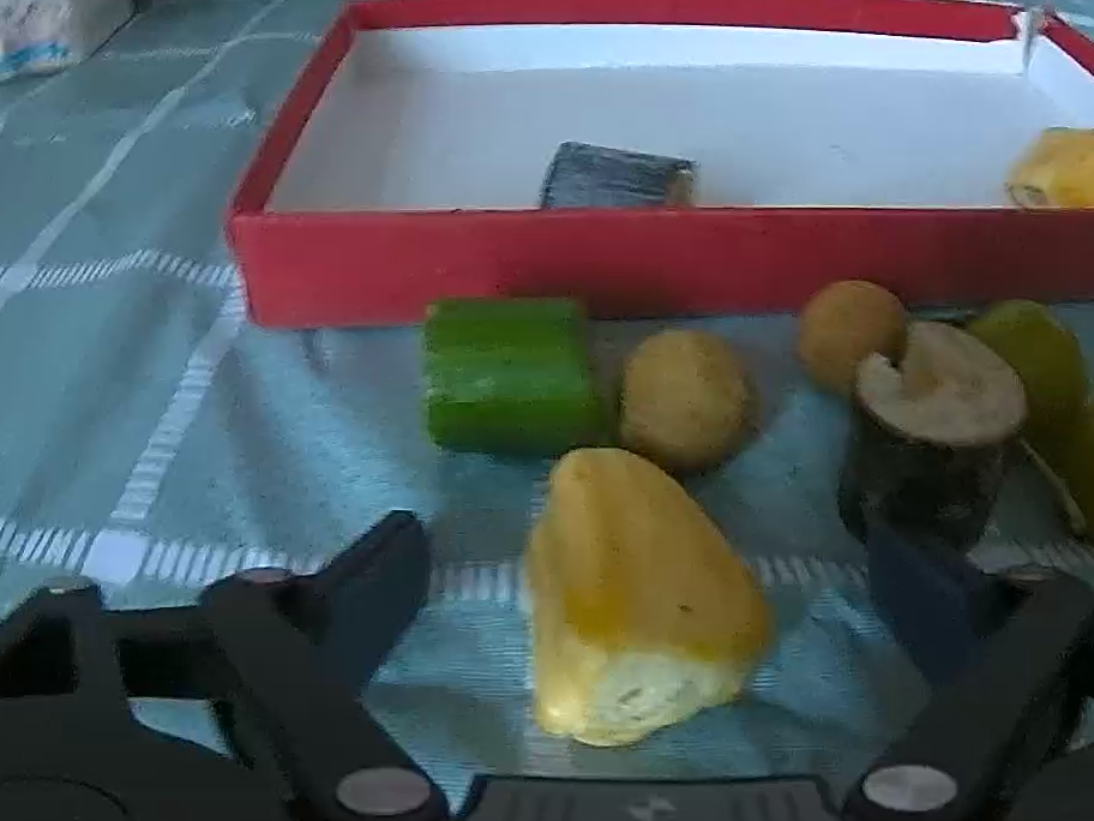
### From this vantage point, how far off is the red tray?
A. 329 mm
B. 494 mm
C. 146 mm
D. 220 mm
D

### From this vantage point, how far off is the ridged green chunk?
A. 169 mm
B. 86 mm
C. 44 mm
A

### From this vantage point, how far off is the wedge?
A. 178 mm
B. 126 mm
B

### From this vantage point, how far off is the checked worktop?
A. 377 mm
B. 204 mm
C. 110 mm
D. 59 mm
B

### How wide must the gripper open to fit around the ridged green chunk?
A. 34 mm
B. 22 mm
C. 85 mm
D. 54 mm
A

